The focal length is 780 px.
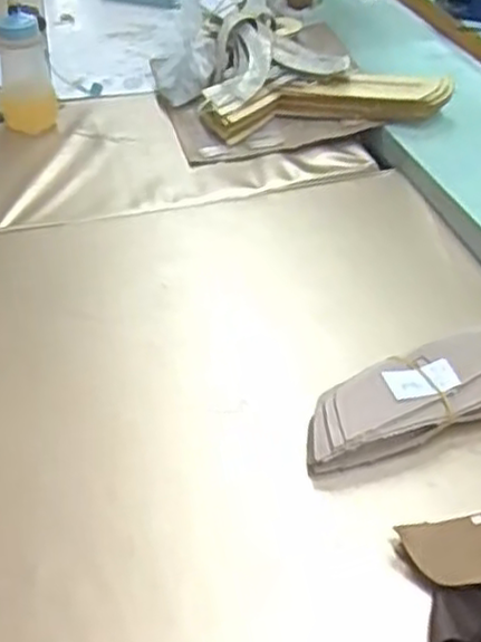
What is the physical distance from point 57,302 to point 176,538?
252 millimetres

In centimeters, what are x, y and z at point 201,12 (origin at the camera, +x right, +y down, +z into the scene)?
(-5.0, -39.6, 99.5)

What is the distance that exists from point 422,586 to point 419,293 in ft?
0.88

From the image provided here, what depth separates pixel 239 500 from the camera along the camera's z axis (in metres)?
0.54

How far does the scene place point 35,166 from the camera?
84.4 cm

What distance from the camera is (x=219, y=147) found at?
2.846 feet

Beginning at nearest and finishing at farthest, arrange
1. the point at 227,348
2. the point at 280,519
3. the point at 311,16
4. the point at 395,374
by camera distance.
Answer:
the point at 280,519
the point at 395,374
the point at 227,348
the point at 311,16

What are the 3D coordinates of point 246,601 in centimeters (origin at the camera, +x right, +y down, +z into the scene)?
(0.3, 17.2, 48.6)

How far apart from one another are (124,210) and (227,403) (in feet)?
0.92

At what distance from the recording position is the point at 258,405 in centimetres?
60.5

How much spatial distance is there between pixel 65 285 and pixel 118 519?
0.822 feet

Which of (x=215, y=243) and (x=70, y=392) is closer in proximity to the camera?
(x=70, y=392)

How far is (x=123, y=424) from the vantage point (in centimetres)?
57.7

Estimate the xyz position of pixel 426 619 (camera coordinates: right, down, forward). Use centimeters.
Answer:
(11.1, 17.9, 48.4)

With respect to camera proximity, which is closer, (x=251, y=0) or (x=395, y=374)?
(x=395, y=374)

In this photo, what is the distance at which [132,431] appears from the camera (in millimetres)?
576

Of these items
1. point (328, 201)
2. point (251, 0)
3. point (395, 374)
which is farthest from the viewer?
point (251, 0)

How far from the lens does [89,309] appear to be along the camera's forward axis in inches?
26.08

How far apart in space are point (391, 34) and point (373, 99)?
27.5 centimetres

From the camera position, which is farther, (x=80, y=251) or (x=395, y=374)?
(x=80, y=251)

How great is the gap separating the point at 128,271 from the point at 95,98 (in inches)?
13.33

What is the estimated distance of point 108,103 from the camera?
947mm

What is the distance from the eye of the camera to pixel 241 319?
67.7 cm
